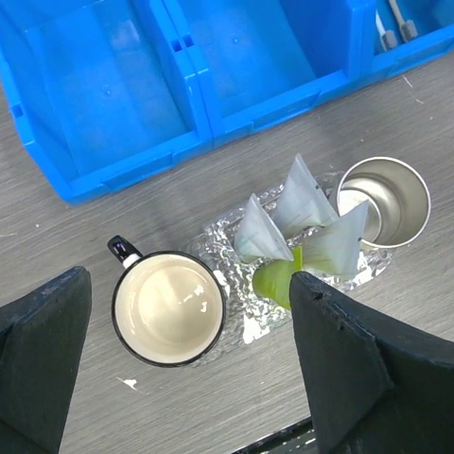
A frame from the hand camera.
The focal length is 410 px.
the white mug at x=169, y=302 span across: 0.087 meters.
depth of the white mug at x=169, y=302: 0.325 meters.
